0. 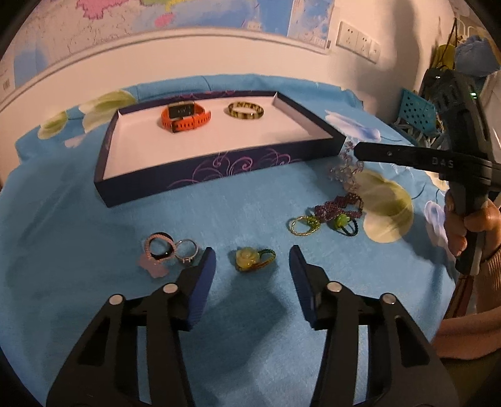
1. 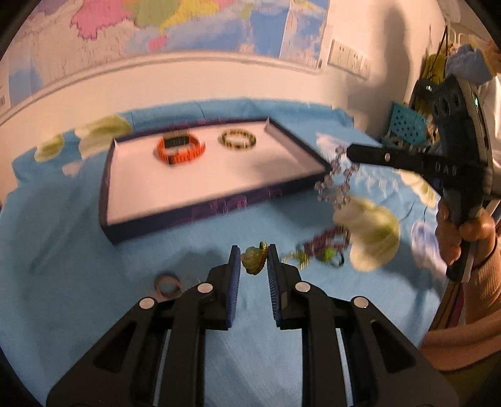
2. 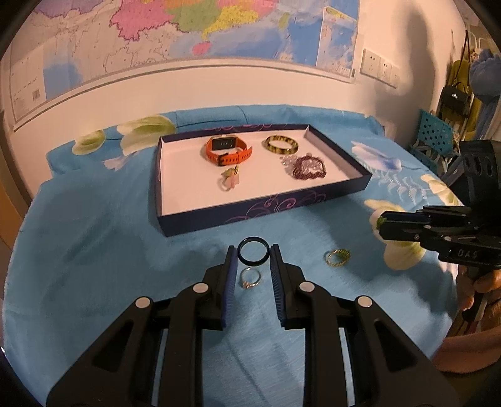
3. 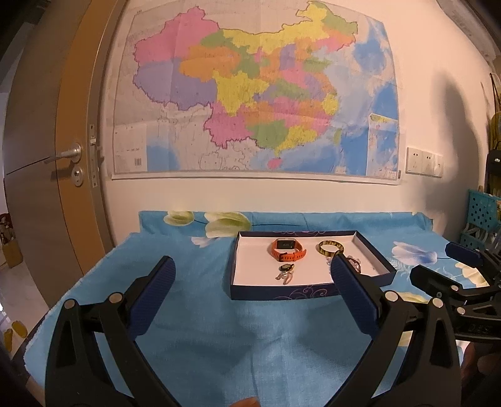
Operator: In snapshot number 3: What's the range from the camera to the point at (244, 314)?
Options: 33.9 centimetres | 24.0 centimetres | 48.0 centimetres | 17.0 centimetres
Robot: 24.0 centimetres
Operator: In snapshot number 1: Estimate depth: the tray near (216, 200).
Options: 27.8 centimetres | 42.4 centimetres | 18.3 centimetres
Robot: 18.3 centimetres
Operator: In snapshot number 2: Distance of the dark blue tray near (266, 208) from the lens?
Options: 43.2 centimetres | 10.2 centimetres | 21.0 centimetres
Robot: 21.0 centimetres
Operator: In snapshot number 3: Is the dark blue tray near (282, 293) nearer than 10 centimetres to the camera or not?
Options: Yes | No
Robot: No
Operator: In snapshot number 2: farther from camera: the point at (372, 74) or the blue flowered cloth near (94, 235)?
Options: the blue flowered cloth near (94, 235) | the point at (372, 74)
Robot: the point at (372, 74)
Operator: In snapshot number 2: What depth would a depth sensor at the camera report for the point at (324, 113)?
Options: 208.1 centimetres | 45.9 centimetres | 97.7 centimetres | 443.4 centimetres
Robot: 45.9 centimetres
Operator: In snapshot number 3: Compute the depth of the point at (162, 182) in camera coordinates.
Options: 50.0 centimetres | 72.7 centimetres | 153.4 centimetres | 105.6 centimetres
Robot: 50.0 centimetres
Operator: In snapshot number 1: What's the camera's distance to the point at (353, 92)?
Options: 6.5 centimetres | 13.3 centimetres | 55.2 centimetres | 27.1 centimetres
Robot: 55.2 centimetres
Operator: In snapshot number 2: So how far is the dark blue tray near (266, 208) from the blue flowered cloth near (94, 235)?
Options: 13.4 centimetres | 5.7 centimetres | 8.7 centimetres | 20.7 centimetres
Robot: 20.7 centimetres
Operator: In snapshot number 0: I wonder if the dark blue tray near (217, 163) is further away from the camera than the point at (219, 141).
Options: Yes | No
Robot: No
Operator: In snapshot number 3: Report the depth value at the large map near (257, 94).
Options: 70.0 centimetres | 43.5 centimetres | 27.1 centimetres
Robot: 43.5 centimetres
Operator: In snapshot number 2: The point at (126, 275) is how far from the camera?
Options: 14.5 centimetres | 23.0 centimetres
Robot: 14.5 centimetres
